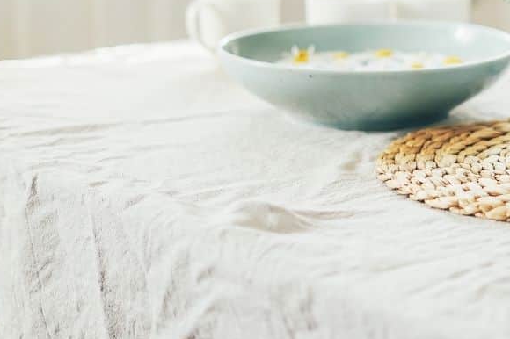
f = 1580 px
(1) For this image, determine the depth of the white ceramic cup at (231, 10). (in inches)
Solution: 70.4in
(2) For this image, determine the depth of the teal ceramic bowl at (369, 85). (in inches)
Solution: 58.5in
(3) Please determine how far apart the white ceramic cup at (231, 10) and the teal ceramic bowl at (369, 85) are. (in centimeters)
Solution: 35.5cm
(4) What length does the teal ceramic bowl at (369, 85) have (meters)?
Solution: 0.270m
